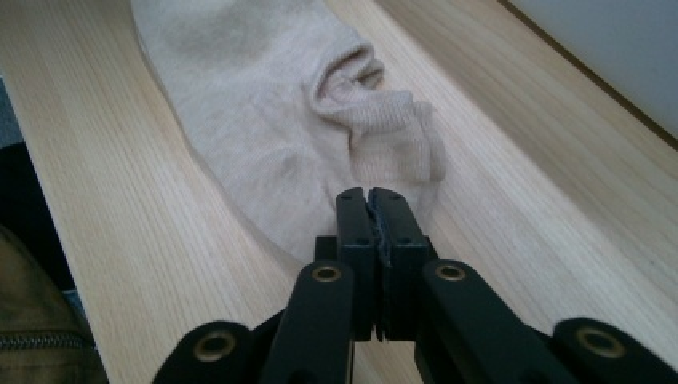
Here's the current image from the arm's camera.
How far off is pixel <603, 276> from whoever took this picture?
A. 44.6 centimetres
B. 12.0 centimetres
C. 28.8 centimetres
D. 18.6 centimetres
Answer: B
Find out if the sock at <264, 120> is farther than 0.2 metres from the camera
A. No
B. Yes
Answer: A
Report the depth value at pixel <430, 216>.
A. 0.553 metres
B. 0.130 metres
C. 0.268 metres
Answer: B
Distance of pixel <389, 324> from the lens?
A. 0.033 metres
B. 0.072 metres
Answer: B
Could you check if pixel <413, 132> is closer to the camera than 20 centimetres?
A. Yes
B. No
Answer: A
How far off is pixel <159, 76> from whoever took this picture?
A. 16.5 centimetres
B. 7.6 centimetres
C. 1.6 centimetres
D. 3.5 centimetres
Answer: A
